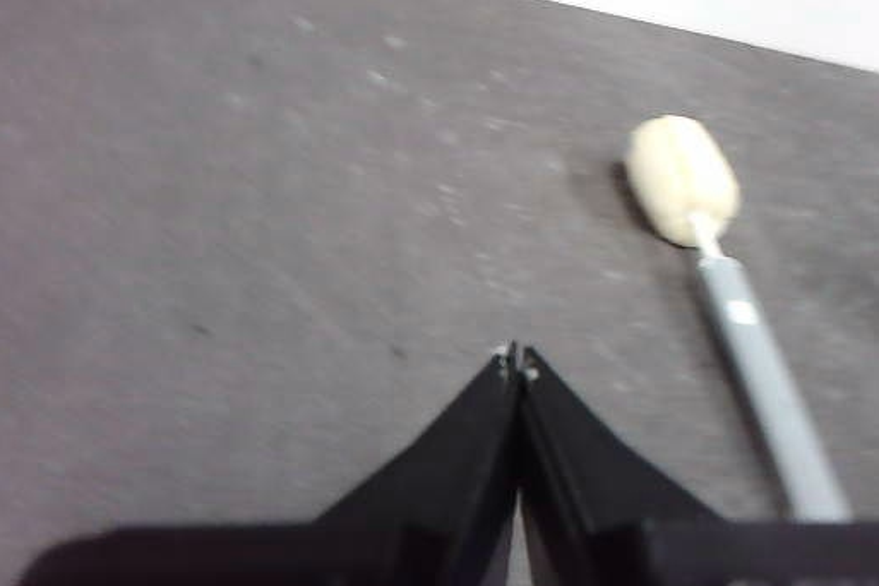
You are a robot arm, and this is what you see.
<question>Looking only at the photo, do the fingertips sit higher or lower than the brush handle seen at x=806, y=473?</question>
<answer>Higher.</answer>
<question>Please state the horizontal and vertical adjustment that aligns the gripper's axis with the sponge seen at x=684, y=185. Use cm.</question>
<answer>Right 9.1cm, down 6.2cm.</answer>
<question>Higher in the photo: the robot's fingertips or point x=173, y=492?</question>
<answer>The robot's fingertips.</answer>
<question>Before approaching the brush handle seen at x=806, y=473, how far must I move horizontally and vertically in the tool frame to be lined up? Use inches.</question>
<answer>Right 4.3in, down 4.9in.</answer>
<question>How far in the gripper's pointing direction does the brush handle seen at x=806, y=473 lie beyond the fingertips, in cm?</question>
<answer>13.9cm.</answer>
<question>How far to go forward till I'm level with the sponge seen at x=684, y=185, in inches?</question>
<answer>11.8in.</answer>
